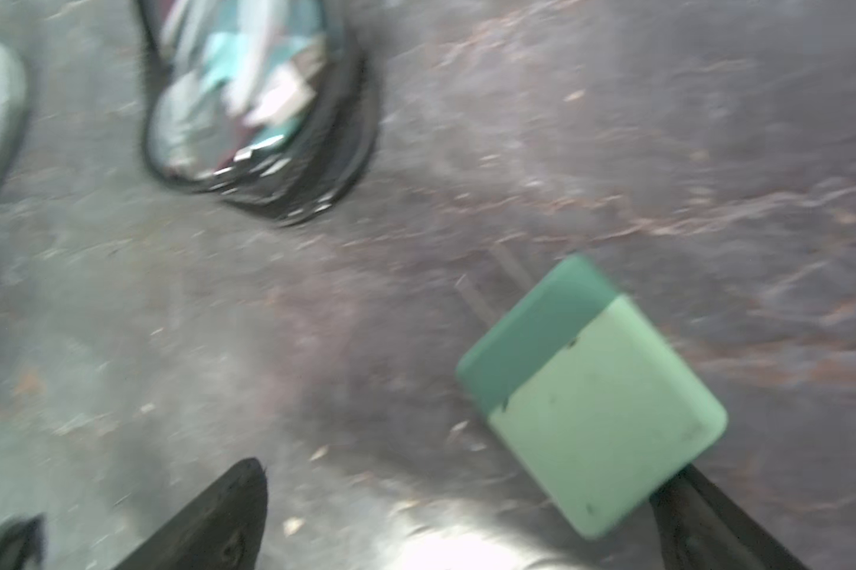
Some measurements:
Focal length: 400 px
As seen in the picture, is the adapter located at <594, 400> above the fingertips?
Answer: Yes.
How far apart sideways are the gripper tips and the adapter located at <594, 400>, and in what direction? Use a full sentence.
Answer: Seen from the wrist camera, the adapter located at <594, 400> is offset from the fingertips by 1.2 in to the right.
